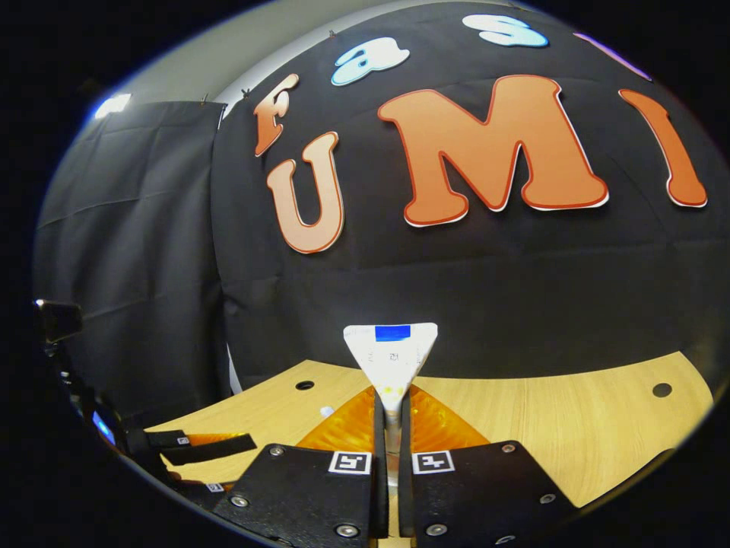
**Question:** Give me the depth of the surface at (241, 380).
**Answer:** 80.5 cm.

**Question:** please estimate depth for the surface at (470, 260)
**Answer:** 40.8 cm.

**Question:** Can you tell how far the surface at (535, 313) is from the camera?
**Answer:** 35.5 cm.

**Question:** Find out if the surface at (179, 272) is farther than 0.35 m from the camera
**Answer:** Yes.

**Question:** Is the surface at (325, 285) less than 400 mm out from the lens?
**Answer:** No.

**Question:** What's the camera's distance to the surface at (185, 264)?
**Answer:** 71.5 cm.

